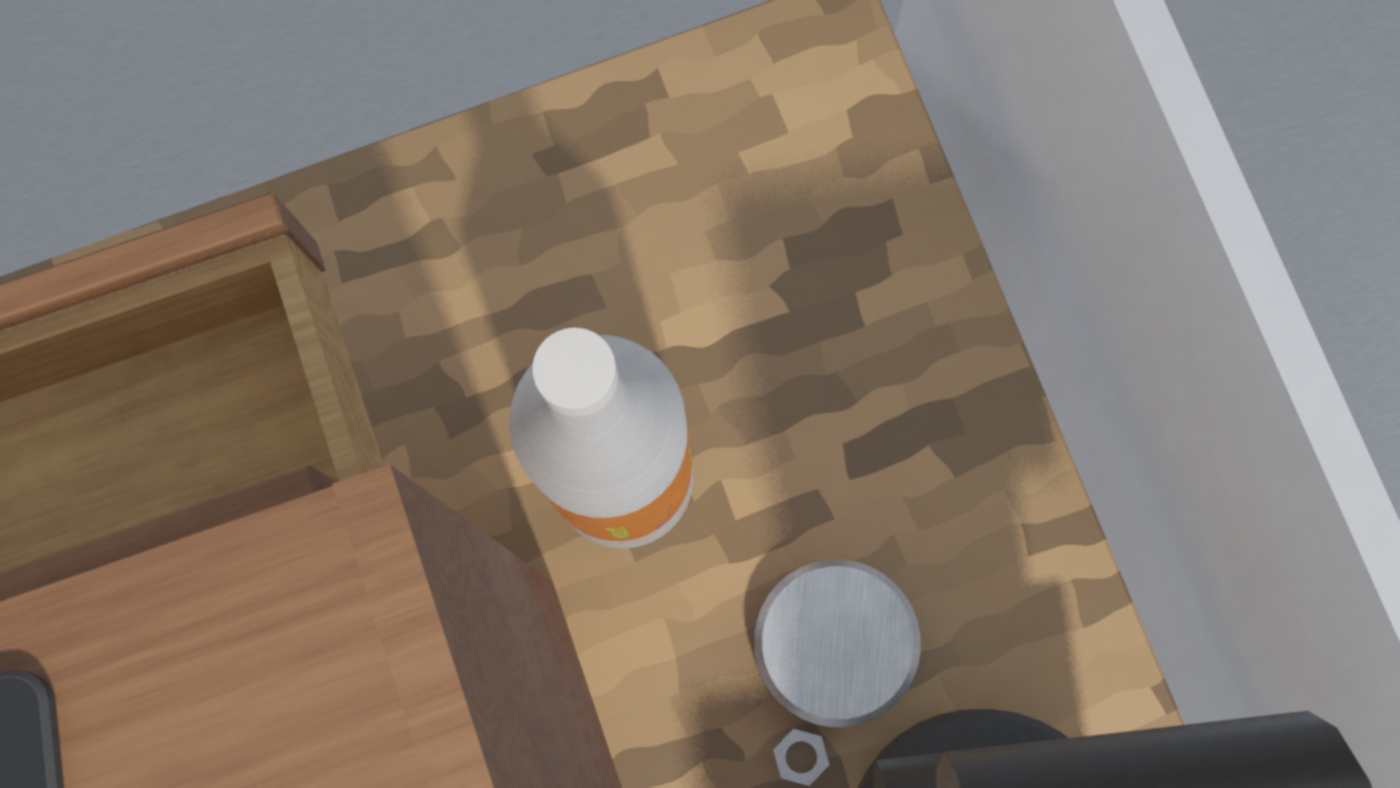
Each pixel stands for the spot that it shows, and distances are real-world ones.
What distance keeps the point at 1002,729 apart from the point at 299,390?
0.407m

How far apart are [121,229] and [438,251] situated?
29.99 inches

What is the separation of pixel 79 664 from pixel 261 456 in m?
0.188

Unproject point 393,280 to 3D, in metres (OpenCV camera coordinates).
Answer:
(-0.169, -0.063, 0.934)

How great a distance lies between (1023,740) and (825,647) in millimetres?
109

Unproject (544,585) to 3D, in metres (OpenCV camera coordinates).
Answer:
(-0.077, 0.095, 0.837)

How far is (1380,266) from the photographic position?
155.9 cm

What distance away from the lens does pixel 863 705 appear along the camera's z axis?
854 mm

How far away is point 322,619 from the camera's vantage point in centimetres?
45.4

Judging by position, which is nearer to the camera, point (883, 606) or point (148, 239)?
point (148, 239)

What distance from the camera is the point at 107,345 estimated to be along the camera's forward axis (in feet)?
2.032

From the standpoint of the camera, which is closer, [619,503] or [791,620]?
[619,503]

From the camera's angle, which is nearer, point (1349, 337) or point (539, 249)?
point (539, 249)

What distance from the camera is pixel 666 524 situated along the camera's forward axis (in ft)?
2.869

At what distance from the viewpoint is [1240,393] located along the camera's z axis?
0.745 m

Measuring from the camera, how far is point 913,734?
0.853 metres

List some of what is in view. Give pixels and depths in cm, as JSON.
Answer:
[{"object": "can", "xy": [836, 643], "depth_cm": 86.0}]

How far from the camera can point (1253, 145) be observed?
5.190ft
